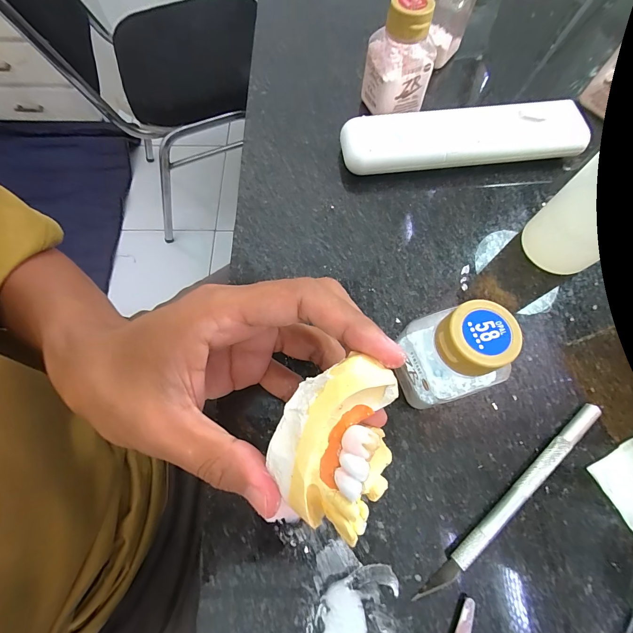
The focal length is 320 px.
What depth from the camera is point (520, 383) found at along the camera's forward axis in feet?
0.634

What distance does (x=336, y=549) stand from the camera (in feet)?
0.534

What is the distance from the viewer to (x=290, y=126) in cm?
26.7

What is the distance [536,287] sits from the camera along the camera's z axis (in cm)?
21.6

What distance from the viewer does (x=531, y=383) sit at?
0.193 m

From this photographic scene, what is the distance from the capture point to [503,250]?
0.226 meters

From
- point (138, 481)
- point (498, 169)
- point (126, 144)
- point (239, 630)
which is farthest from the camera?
point (126, 144)

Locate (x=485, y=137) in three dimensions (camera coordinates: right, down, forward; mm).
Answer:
(122, -130, 234)

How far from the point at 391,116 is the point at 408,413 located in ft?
0.707

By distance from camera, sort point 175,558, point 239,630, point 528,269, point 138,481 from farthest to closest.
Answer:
point 175,558 > point 138,481 > point 528,269 > point 239,630

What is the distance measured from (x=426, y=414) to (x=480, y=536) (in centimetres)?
6.1

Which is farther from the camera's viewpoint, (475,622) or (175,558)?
(175,558)

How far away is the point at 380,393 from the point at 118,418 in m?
0.105

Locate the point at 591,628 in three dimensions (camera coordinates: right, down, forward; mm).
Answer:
(129, 146, 151)

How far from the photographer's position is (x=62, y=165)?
4.003 feet

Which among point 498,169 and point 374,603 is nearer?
point 374,603

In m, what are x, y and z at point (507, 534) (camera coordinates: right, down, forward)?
(0.097, 0.112, 0.165)

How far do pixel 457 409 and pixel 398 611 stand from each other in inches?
4.02

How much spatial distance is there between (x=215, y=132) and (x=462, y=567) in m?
0.952

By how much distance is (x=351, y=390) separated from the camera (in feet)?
0.370

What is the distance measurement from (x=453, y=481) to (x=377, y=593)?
0.066 meters

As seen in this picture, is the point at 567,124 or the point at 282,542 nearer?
the point at 282,542

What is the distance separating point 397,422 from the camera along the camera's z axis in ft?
0.607
